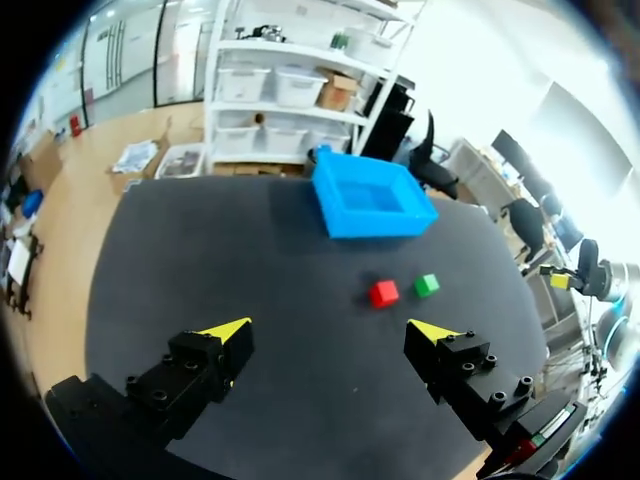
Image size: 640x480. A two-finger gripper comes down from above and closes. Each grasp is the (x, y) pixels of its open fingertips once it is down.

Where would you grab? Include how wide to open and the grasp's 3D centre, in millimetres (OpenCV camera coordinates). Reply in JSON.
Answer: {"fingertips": [[415, 273], [431, 302]], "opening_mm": 62, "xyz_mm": [173, 79, 354]}

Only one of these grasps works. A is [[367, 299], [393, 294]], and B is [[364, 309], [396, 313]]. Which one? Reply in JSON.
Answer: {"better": "A", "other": "slips"}

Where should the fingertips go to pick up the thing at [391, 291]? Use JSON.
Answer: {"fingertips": [[362, 282], [399, 309]]}

